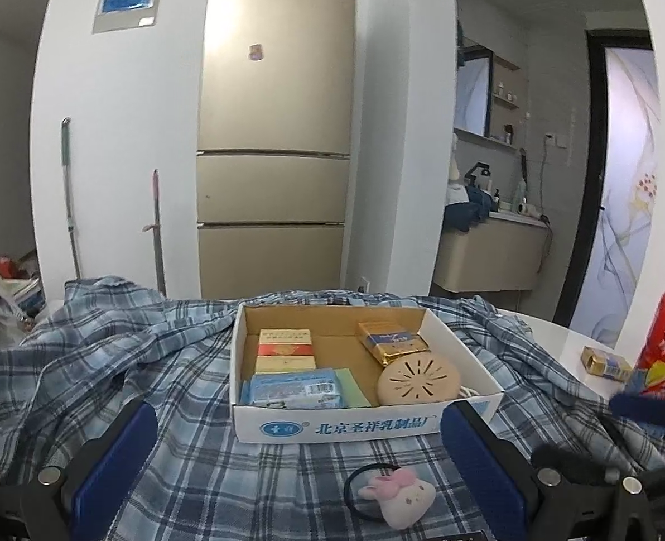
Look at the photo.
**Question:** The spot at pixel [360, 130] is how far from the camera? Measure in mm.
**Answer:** roughly 1677 mm

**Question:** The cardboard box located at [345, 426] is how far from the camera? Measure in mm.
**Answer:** roughly 245 mm

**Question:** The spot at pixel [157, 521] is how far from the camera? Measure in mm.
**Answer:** roughly 154 mm

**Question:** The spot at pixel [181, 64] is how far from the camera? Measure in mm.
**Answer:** roughly 1282 mm

